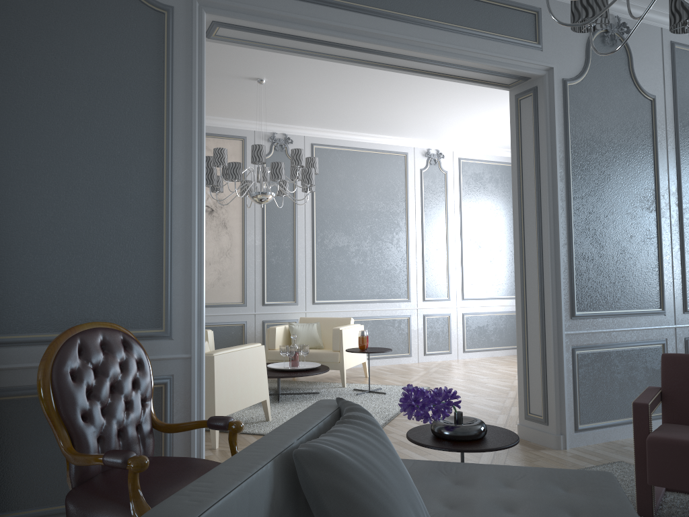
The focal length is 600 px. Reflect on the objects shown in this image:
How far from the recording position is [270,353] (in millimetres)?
5788

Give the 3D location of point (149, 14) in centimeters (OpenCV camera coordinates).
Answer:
(-84, -100, 257)

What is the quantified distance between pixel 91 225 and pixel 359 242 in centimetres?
477

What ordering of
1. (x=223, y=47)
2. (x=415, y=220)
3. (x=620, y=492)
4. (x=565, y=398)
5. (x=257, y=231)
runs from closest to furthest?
1. (x=620, y=492)
2. (x=565, y=398)
3. (x=223, y=47)
4. (x=257, y=231)
5. (x=415, y=220)

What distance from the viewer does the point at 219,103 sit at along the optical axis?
5.84 m

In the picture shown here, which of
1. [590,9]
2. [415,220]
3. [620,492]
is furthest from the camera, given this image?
[415,220]

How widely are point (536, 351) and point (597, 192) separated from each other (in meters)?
1.04

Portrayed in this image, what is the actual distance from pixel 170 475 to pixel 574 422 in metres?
2.44

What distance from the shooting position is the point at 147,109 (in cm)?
254

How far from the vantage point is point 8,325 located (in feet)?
7.45

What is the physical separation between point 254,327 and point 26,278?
420cm

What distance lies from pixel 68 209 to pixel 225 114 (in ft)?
13.2

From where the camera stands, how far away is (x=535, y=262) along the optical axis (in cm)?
360

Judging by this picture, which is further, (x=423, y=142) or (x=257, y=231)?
(x=423, y=142)

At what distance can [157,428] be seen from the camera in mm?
2312

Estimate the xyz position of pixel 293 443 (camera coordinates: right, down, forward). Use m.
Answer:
(-0.09, 0.35, 1.08)

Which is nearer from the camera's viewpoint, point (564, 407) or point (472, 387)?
point (564, 407)

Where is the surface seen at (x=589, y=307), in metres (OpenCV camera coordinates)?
(1.47, 0.36, 3.57)

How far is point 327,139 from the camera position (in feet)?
22.7

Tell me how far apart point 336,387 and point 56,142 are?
3740 mm

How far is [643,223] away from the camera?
3.82 metres

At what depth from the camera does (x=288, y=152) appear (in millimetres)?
6714
